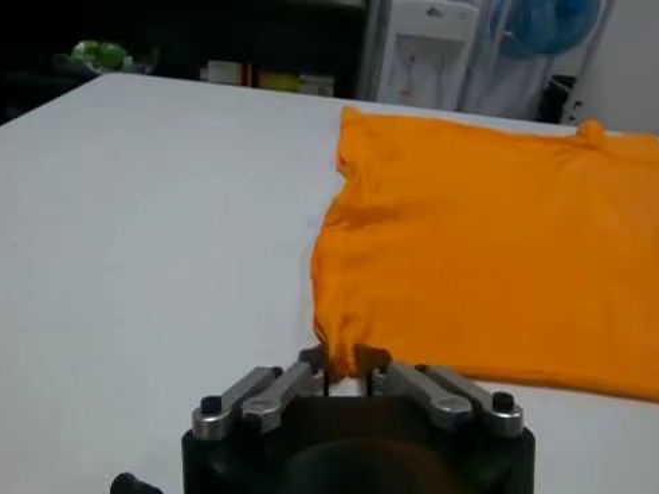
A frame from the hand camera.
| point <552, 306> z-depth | 287 mm |
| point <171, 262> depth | 286 mm |
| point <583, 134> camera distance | 614 mm |
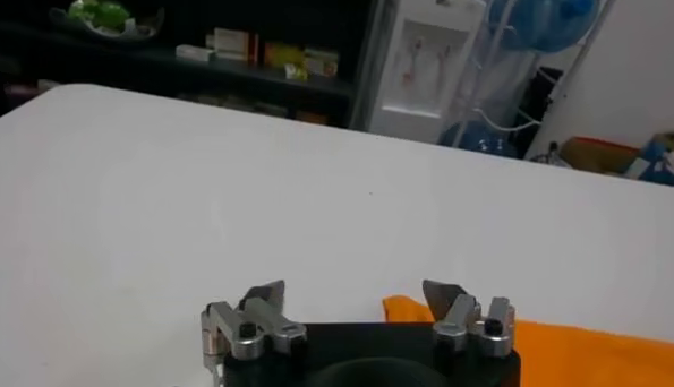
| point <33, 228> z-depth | 242 mm |
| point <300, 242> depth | 275 mm |
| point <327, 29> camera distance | 1602 mm |
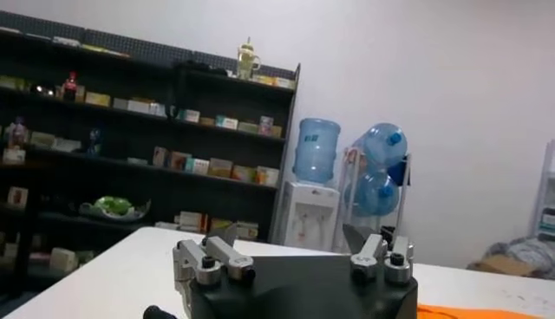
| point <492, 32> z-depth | 2232 mm |
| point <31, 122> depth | 1865 mm |
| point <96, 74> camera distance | 1892 mm |
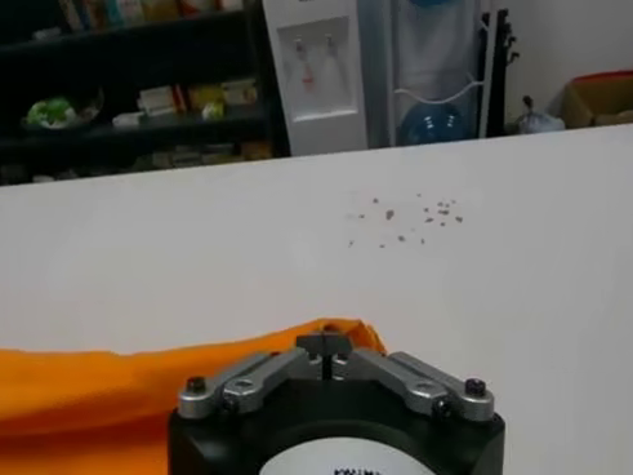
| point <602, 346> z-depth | 299 mm |
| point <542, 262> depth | 370 mm |
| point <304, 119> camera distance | 1571 mm |
